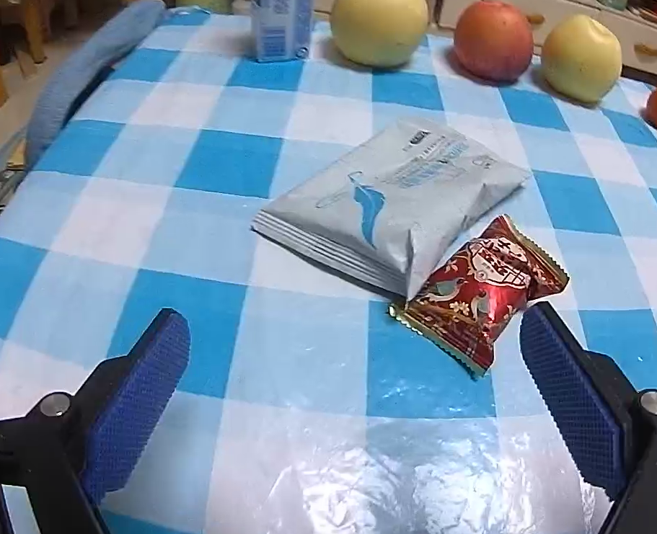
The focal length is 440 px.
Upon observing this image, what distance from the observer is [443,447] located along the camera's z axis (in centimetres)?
16.4

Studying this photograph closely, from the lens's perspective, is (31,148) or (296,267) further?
(31,148)

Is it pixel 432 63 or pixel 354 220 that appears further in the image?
pixel 432 63

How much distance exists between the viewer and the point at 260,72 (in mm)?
322

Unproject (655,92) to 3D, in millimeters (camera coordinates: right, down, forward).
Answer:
(323, -158, 323)

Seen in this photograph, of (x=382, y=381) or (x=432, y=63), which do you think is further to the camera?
(x=432, y=63)

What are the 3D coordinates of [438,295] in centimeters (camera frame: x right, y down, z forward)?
(4.9, 1.3, 19.3)

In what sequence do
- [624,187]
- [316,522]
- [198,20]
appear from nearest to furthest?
1. [316,522]
2. [624,187]
3. [198,20]

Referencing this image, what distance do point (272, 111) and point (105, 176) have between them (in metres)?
0.12

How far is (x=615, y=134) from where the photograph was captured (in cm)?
31.7

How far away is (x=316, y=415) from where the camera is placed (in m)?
0.17

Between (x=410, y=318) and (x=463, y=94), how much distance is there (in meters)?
0.22

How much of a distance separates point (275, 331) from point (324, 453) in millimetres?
57

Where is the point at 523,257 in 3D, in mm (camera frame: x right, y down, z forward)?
(90, -2, 192)

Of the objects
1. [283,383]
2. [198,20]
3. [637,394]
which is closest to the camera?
[637,394]

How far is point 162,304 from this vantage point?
19.3 cm

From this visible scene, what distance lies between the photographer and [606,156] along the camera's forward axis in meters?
0.29

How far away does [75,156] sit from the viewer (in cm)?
24.7

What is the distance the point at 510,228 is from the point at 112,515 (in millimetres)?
220

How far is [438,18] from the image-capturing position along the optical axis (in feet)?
3.85

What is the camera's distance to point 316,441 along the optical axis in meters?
0.16

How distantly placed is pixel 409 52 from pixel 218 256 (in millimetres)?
235

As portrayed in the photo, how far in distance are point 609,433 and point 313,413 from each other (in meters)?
0.12
